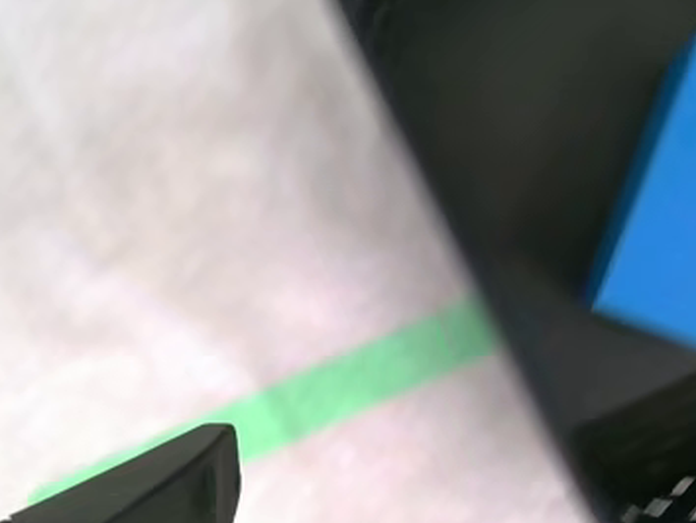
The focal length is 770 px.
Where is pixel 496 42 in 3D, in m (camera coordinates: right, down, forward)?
(0.047, -0.069, 0.245)

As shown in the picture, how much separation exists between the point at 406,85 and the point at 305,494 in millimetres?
136

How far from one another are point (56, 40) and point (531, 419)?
0.643 ft

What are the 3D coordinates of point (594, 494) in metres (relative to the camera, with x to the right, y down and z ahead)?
(0.062, 0.059, 0.184)

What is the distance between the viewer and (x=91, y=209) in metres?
0.266

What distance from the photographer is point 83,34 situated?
267 mm

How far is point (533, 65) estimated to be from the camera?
9.56 inches

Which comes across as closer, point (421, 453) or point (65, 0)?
point (421, 453)

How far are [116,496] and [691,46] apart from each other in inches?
7.34

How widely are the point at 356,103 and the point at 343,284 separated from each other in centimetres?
5.8

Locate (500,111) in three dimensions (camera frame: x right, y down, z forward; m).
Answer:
(0.048, -0.047, 0.244)

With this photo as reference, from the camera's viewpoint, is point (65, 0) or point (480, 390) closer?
point (480, 390)

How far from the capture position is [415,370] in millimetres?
248

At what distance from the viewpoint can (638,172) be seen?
0.214 meters

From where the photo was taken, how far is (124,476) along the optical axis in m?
0.087

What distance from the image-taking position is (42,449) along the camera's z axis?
0.874 feet

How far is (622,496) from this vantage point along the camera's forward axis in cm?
22.9

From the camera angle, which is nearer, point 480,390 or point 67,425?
point 480,390

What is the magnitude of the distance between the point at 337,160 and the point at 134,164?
66 mm

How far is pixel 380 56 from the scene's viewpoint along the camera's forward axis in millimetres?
250

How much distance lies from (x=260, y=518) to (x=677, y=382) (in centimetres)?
14.3
